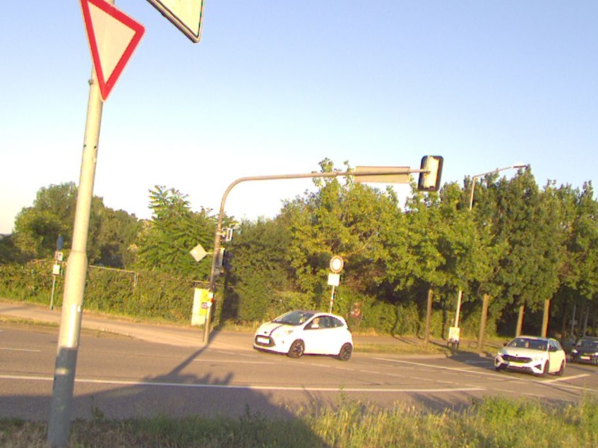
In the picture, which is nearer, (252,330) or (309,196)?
(252,330)

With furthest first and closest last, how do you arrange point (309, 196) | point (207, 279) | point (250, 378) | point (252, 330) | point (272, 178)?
point (309, 196) > point (207, 279) > point (252, 330) > point (272, 178) > point (250, 378)

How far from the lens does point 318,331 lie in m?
21.8

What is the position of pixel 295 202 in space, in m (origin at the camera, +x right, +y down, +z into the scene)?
(-0.23, -1.01, 37.11)

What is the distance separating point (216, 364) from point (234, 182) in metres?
8.39

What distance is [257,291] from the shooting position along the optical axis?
33378 millimetres

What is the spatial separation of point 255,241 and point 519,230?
2010cm

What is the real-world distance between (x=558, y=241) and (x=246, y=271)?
2892 cm

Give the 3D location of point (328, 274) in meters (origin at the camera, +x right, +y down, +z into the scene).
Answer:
(1.43, 2.36, 33.92)

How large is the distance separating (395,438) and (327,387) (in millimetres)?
7065

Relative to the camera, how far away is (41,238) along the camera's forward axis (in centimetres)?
7054

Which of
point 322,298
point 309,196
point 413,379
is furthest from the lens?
point 309,196

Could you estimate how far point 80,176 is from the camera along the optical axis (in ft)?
17.6

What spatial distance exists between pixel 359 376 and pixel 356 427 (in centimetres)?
1050

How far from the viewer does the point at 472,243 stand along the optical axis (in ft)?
106

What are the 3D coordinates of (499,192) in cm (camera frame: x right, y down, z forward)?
(1240, -175, 4471)

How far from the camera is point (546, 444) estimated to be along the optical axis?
8234 millimetres

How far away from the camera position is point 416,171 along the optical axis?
20.1 metres

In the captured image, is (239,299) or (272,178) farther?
(239,299)

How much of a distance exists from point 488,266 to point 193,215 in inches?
622

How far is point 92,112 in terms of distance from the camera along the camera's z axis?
17.9 feet

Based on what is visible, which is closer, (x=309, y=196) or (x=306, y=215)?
(x=306, y=215)

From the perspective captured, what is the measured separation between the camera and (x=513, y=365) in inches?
1023
